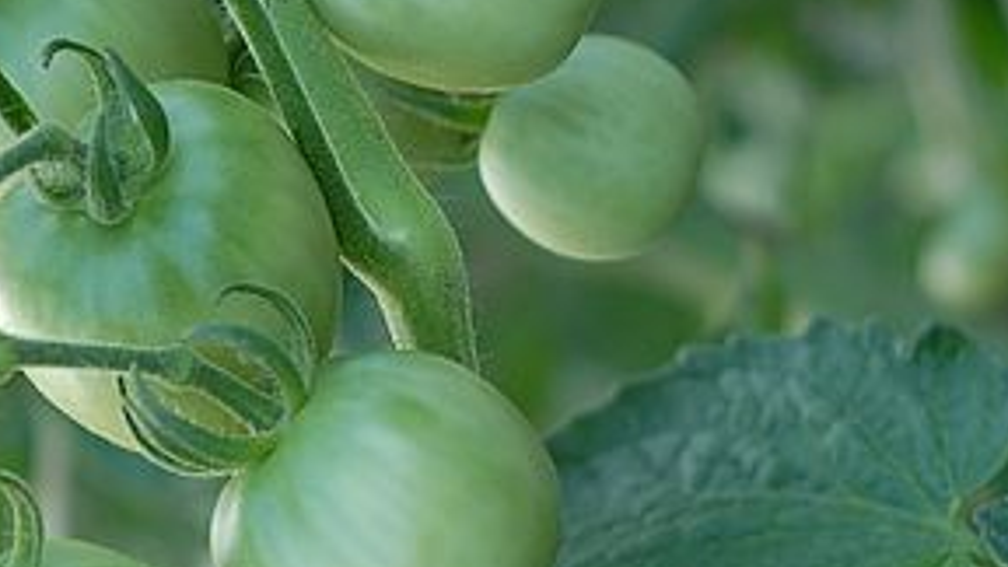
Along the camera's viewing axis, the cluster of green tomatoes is 412 millimetres out.
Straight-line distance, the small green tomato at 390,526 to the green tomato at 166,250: 30 millimetres.
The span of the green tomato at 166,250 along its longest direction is 29 millimetres.
